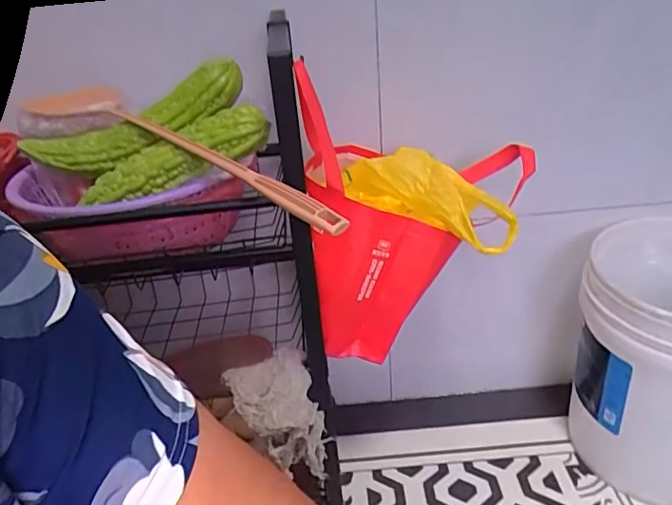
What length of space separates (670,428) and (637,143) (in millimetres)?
497

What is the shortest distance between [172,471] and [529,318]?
95.3 cm

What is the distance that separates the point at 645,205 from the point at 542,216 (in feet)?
0.507

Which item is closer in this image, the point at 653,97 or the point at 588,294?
the point at 653,97

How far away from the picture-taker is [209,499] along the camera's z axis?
26.7cm

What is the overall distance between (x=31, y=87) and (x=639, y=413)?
3.630 feet

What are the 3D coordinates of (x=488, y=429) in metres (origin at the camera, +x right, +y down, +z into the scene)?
(0.289, 0.335, 1.018)

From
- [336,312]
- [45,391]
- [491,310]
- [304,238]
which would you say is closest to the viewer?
[45,391]

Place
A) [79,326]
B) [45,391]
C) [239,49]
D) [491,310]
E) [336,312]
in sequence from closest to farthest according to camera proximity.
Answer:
[45,391] → [79,326] → [239,49] → [336,312] → [491,310]

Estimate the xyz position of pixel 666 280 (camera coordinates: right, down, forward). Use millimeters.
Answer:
(580, 49, 942)

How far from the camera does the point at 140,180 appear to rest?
54.7cm

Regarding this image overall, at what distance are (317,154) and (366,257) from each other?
15.5cm

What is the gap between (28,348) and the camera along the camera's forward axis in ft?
0.664

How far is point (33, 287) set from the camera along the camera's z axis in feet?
0.685

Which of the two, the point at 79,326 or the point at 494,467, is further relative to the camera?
the point at 494,467

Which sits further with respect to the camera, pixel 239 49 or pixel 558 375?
pixel 558 375

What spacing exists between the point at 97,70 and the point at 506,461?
3.022ft

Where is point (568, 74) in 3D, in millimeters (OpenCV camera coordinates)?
(204, -157, 473)

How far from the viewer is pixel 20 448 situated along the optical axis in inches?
8.09

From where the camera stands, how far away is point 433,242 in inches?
25.65

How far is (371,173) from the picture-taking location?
66.6 centimetres

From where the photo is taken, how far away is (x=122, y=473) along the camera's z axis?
0.235 m

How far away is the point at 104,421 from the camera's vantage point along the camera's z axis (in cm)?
23.3
